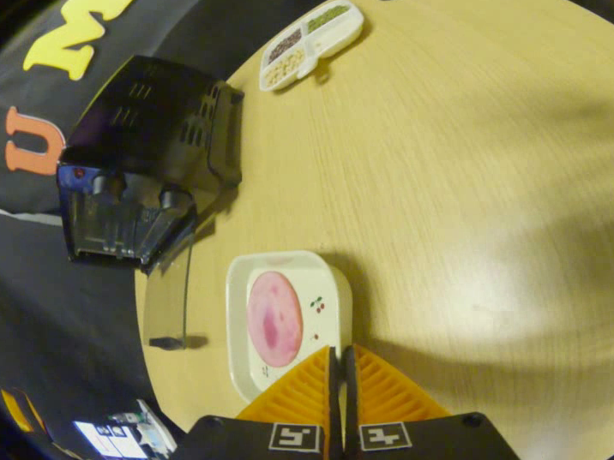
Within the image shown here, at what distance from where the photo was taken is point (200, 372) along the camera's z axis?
0.333 metres

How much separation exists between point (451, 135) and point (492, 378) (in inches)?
5.97

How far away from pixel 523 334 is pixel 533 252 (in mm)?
45

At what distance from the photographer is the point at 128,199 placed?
238 mm

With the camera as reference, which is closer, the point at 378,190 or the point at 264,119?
the point at 378,190

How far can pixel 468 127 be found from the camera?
127mm

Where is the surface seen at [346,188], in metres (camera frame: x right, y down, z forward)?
(0.026, -0.032, 0.185)

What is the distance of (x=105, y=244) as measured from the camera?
0.416 metres

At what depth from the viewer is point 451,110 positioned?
136 mm

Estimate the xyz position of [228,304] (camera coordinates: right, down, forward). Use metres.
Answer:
(-0.071, 0.074, 0.230)

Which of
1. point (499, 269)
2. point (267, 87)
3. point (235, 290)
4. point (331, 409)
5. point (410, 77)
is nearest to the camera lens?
point (331, 409)

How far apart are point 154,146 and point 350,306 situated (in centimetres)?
24.5

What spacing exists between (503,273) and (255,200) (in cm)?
22.4

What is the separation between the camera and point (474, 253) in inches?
4.59

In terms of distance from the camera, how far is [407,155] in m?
0.154

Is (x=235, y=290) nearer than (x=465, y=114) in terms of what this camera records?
No

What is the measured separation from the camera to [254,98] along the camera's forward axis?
0.336 meters

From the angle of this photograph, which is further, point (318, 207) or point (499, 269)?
point (318, 207)

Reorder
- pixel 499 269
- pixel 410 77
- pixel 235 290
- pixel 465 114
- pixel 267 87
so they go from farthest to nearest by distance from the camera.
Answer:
pixel 267 87 → pixel 235 290 → pixel 410 77 → pixel 465 114 → pixel 499 269

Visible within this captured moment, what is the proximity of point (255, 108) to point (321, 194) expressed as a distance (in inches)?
8.19

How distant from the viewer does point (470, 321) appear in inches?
4.34

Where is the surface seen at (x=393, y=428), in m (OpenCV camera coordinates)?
(0.024, 0.067, 0.059)

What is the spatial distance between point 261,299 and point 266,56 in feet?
1.200
